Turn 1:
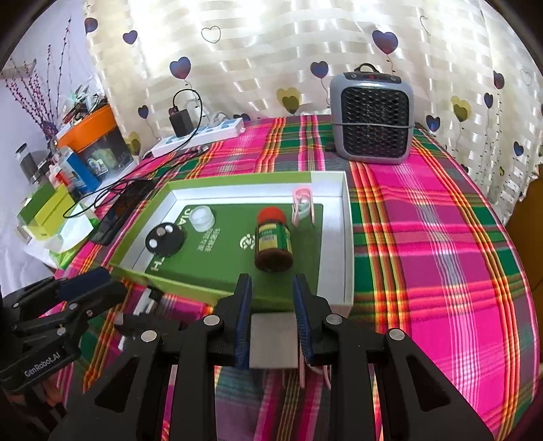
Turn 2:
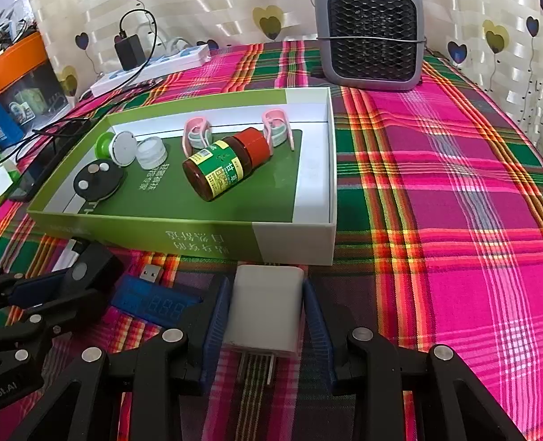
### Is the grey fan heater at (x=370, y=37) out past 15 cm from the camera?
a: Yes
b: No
a

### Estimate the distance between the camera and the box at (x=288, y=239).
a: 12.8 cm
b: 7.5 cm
a

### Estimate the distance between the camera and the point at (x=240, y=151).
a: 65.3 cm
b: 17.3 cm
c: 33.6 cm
b

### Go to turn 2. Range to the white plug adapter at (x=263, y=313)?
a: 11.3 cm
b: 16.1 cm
a

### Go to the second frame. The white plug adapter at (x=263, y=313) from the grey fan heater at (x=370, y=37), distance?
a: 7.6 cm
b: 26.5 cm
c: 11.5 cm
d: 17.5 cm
b

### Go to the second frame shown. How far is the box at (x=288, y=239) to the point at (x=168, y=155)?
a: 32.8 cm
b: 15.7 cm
b

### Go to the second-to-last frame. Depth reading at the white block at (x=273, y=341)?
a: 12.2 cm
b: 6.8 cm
a

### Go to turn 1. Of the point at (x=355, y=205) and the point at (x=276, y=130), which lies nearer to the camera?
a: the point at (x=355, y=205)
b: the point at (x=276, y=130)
a

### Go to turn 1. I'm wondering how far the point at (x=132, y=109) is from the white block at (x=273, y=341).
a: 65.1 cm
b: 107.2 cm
a

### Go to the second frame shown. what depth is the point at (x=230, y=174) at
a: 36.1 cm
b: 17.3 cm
b

